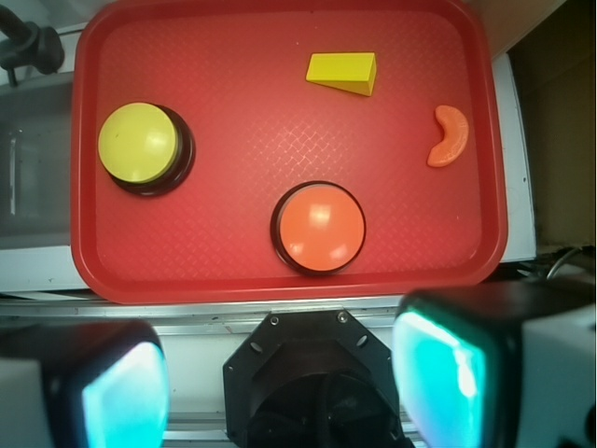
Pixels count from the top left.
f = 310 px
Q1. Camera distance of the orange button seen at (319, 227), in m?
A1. Looks like 0.255 m.

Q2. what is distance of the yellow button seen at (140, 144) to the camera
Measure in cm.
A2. Maybe 25.5 cm.

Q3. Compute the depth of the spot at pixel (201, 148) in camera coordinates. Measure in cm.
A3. 29.2 cm from the camera.

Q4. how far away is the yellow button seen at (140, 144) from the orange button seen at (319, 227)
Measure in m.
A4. Roughly 0.166 m.

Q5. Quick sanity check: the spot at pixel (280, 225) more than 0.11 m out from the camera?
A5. Yes

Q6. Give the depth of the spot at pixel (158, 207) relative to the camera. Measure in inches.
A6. About 11.3 in from the camera.

